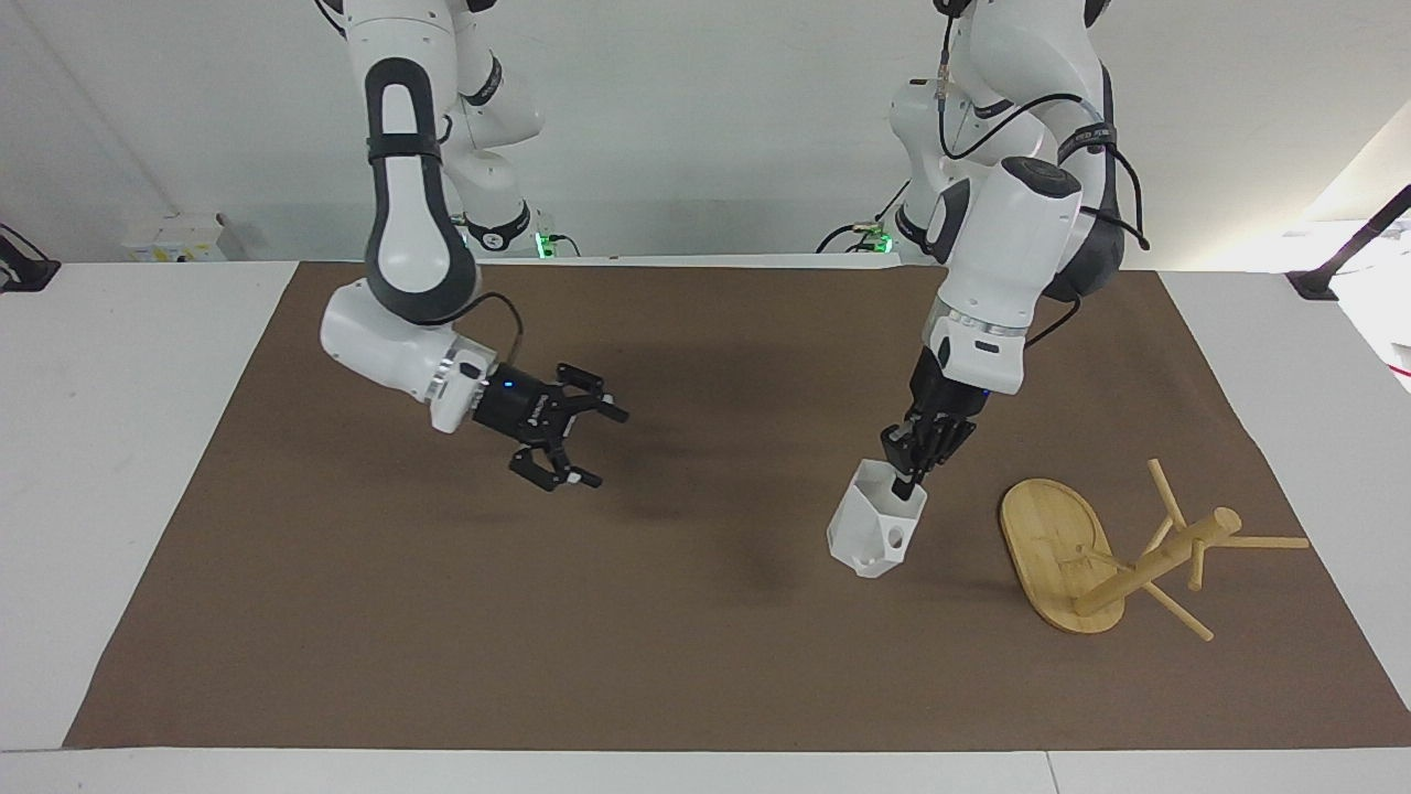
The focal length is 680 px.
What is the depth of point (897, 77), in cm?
161.3
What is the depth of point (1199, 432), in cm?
105.1
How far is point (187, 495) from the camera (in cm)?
95.9
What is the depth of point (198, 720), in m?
0.79
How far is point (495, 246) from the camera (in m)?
1.28
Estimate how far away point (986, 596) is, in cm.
89.2
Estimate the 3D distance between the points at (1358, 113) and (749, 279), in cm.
174.1
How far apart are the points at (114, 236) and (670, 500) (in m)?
1.93
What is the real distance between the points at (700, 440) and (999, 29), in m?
0.64
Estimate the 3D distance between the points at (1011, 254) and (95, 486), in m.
1.22
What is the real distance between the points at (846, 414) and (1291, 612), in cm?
63.6
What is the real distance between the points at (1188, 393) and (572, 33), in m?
1.40
